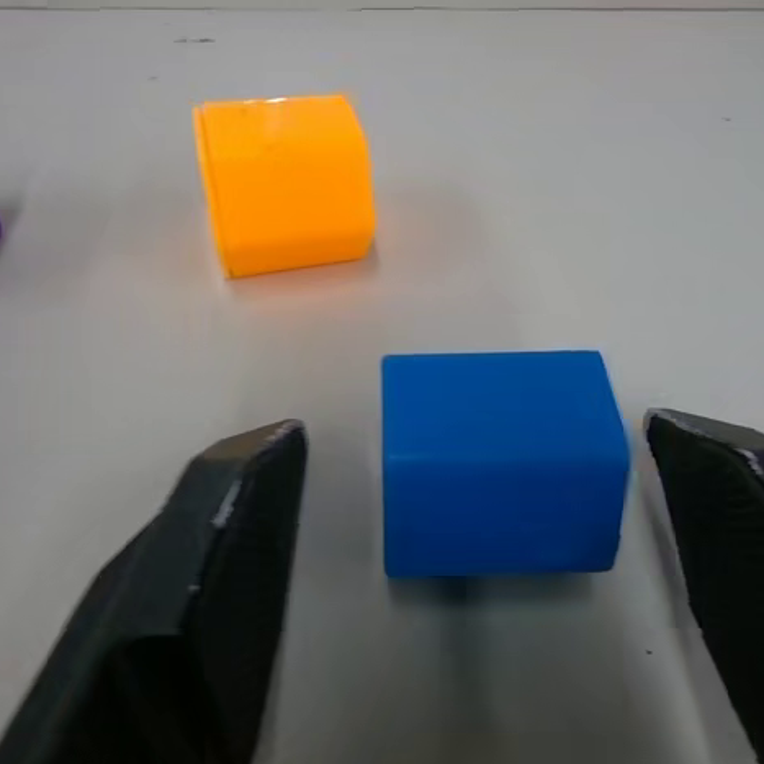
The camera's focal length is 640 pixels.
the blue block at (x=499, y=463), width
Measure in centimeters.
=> 3.0 centimeters
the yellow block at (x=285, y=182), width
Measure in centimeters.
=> 3.3 centimeters
